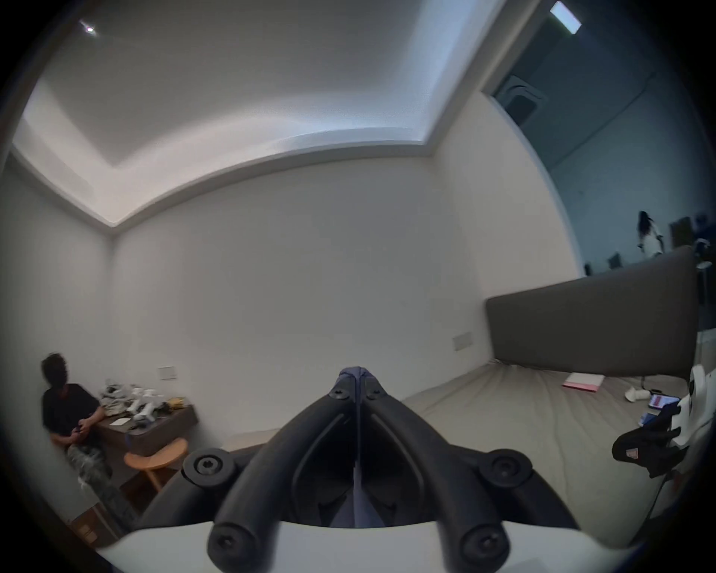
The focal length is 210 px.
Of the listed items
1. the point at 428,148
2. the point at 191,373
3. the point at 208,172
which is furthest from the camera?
the point at 428,148

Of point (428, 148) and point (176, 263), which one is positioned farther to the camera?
point (428, 148)

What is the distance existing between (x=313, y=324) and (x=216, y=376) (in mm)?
756

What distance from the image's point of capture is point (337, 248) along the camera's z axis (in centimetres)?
139.4

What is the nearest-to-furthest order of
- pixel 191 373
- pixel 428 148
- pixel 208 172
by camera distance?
1. pixel 191 373
2. pixel 208 172
3. pixel 428 148

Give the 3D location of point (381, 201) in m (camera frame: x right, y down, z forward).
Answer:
(0.172, -0.656, 1.520)

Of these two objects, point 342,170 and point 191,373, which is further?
point 342,170

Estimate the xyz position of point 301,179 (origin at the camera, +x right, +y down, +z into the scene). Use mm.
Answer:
(-439, -822, 1451)

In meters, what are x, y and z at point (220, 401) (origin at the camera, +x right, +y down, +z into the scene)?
(-0.912, 0.750, 1.073)

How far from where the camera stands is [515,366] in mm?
1116

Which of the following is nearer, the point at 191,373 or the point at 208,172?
the point at 191,373

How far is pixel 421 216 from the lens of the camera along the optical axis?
5.094ft

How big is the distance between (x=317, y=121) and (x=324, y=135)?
0.592ft

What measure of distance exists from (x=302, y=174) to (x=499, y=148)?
4.587ft

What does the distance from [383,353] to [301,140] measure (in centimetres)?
176.0

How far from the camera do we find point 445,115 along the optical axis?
1134mm

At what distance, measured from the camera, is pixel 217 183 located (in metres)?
1.296

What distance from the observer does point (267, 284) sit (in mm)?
1273

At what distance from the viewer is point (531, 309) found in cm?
94.3

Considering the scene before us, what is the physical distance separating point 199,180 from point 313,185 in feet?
3.011

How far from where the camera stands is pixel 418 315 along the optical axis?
1.401 m

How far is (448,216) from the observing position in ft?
5.228

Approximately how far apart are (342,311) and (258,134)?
165.5 centimetres
